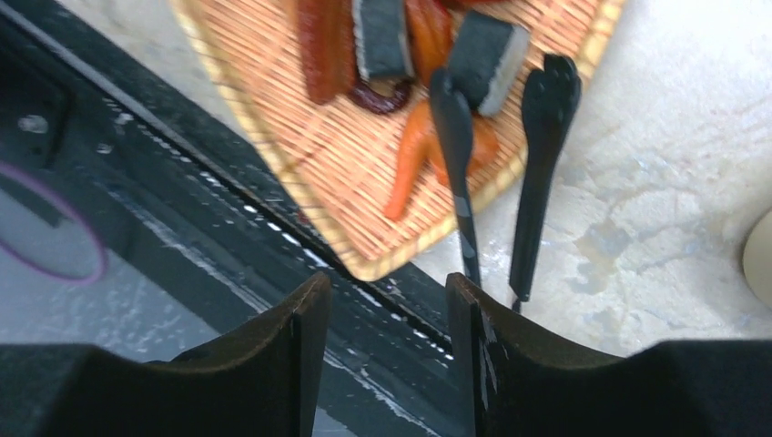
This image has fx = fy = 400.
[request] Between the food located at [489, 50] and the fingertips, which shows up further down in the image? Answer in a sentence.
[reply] The fingertips are further down in the image.
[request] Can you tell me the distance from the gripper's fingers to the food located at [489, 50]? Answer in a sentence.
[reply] The distance from the fingertips to the food located at [489, 50] is 10.9 centimeters.
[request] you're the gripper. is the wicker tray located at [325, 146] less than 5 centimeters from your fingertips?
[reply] No.
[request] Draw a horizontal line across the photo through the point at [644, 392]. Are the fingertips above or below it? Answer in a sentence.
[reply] The fingertips appear above the point at [644, 392] in the photo.
